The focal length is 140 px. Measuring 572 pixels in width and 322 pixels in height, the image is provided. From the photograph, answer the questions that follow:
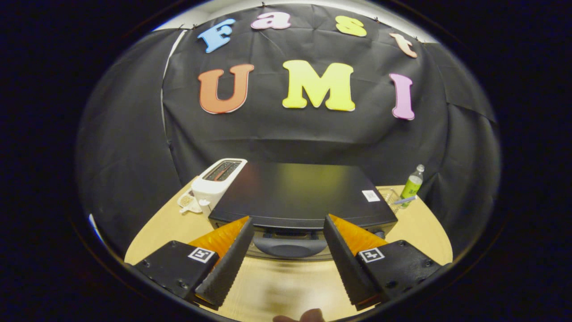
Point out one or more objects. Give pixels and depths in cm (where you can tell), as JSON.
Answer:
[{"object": "toaster oven", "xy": [299, 192], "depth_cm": 25.3}, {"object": "tabletop", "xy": [152, 232]}, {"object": "curved dark handle", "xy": [289, 247], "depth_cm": 15.0}]

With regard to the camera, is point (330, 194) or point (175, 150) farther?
point (175, 150)

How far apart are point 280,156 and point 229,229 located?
0.56m

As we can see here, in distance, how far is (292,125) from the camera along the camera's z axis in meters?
0.61

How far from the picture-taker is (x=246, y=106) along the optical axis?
0.59 metres

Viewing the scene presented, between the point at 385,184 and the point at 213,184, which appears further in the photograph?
the point at 385,184

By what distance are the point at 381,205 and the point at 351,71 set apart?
67.0cm

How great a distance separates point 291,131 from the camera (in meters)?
0.62

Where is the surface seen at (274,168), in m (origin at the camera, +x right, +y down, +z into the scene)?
(-0.037, 0.013, 0.336)

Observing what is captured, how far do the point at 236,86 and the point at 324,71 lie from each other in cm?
42.1

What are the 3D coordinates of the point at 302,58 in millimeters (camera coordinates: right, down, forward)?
(59, -565, 496)

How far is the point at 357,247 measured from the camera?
7.7cm

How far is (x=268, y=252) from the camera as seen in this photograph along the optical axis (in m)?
0.15

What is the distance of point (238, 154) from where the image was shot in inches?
25.91

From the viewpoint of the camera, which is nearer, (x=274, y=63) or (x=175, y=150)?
(x=274, y=63)

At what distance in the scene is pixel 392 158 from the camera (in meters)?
0.62

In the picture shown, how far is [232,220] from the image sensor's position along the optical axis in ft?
0.60

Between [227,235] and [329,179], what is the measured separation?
0.24 metres
